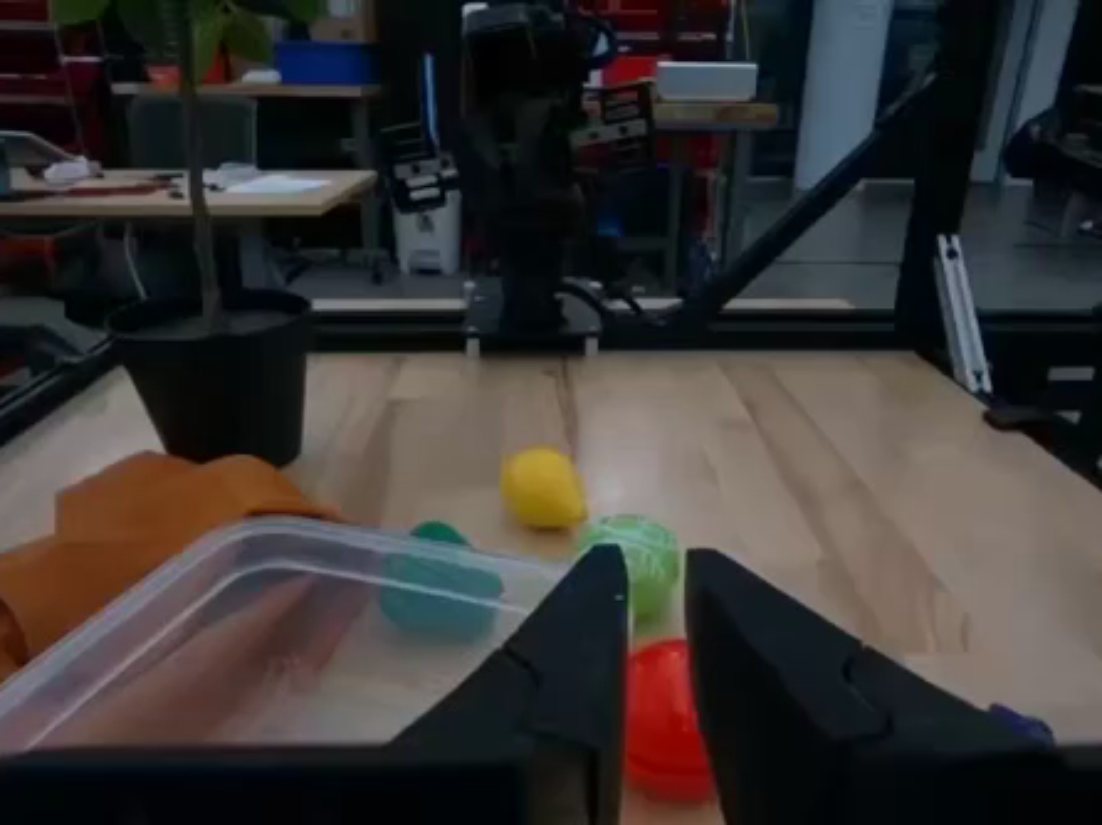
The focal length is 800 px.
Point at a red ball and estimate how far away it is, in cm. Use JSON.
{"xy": [663, 762], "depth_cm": 26.8}
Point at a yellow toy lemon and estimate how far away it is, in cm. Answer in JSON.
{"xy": [542, 485], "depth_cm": 43.4}
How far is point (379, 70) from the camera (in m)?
3.36
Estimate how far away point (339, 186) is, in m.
2.27
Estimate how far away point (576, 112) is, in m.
0.53
